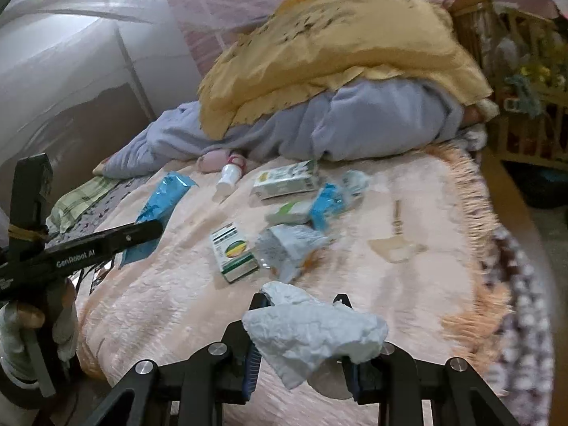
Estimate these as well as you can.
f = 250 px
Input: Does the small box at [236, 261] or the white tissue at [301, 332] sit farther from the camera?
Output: the small box
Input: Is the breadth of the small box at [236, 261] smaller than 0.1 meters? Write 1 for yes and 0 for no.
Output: 1
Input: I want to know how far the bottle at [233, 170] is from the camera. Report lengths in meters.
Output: 0.533 meters
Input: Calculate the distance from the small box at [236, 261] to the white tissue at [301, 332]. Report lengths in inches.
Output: 9.7 inches
